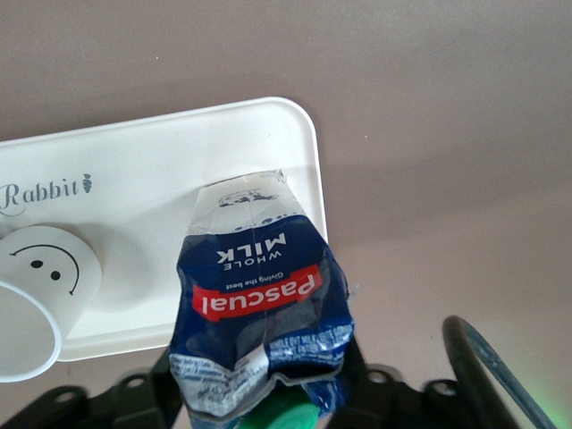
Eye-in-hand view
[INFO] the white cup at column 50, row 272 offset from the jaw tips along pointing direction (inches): 4.0
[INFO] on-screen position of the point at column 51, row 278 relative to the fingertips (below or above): above
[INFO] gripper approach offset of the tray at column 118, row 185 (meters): 0.136
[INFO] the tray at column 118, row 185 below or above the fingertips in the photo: above
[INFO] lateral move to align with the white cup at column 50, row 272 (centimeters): left 17.1
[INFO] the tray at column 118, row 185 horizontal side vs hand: left
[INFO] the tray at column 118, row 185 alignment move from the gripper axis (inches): left 5.1, then up 2.8
